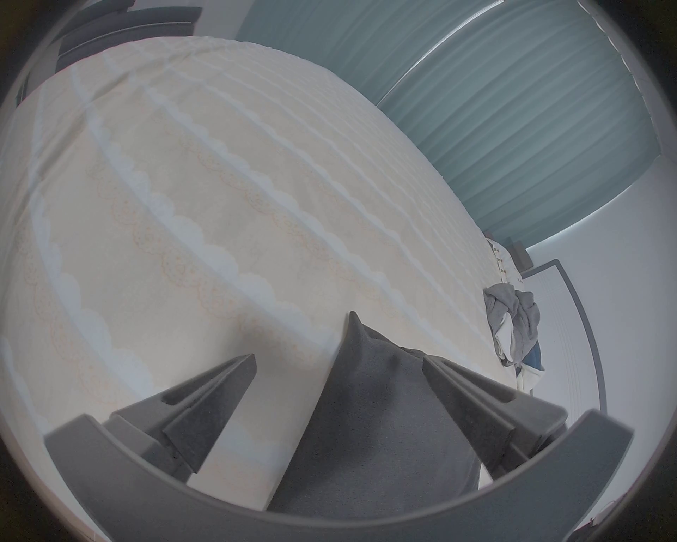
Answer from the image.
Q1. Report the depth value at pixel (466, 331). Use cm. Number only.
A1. 26.5

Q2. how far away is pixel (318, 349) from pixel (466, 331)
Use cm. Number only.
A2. 28.2

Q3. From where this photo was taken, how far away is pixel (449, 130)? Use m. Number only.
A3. 0.951

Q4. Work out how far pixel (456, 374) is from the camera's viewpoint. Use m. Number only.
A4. 0.064

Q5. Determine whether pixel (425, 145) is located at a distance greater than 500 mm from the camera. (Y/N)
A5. Y

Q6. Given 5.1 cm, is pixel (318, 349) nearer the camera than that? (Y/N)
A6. N

